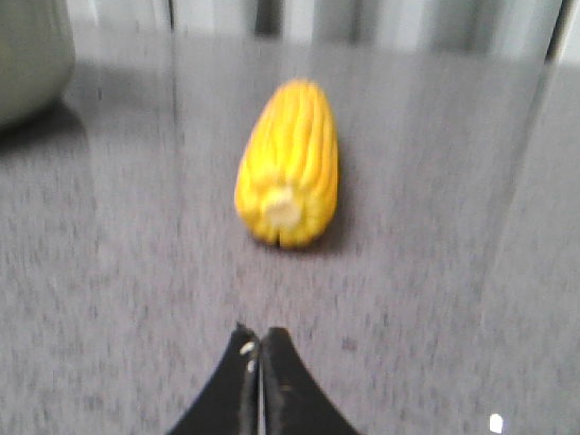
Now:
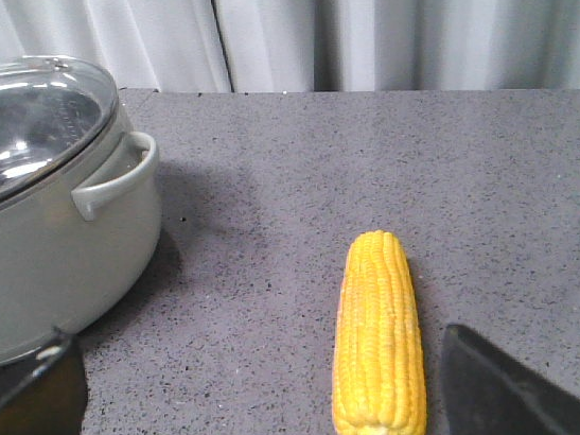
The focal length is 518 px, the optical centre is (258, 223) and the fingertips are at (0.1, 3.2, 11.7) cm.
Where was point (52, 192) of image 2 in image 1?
out of view
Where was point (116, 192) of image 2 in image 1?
out of view
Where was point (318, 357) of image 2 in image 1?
[227, 185]
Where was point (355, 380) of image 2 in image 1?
[264, 153]
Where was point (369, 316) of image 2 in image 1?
[286, 116]
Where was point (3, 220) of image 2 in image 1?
out of view
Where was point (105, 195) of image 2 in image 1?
out of view
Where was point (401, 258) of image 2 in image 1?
[325, 99]
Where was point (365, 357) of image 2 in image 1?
[278, 136]
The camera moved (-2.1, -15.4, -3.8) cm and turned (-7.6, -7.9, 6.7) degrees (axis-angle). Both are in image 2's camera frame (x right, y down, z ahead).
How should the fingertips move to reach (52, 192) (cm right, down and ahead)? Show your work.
Match in image 1: out of view, so can't triangulate
Depth ≈ 31.4 cm
Right of the camera = (x − centre x) × depth ÷ focal length = (52 − 258) × 31.4 ÷ 518 = -12.5 cm
Down from the camera = (y − centre y) × depth ÷ focal length = (192 − 223) × 31.4 ÷ 518 = -1.9 cm
From the fingertips = (right, down, depth) − fingertips = (-12.5, -1.9, 31.4) − (0.1, 3.2, 11.7) = (-12.6, -5.1, 19.7) cm
Between the fingers? no
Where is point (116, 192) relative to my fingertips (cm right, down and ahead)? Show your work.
Match in image 1: out of view, so can't triangulate
Depth ≈ 32.8 cm
Right of the camera = (x − centre x) × depth ÷ focal length = (116 − 258) × 32.8 ÷ 518 = -9.0 cm
Down from the camera = (y − centre y) × depth ÷ focal length = (192 − 223) × 32.8 ÷ 518 = -2.0 cm
From the fingertips = (right, down, depth) − fingertips = (-9.0, -2.0, 32.8) − (0.1, 3.2, 11.7) = (-9.1, -5.2, 21.1) cm
Between the fingers? no
